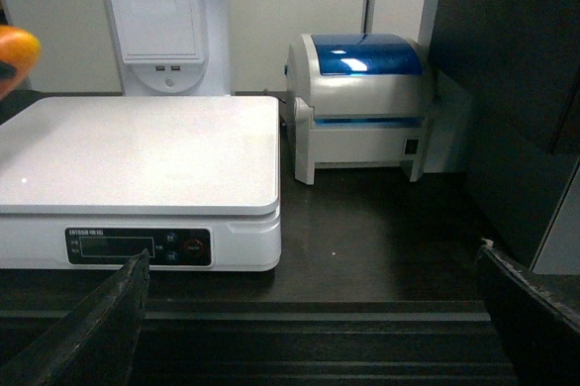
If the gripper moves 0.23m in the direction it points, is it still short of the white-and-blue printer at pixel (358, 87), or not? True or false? True
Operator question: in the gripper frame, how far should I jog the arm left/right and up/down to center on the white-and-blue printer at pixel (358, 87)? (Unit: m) Right by 0.091m, down by 0.078m
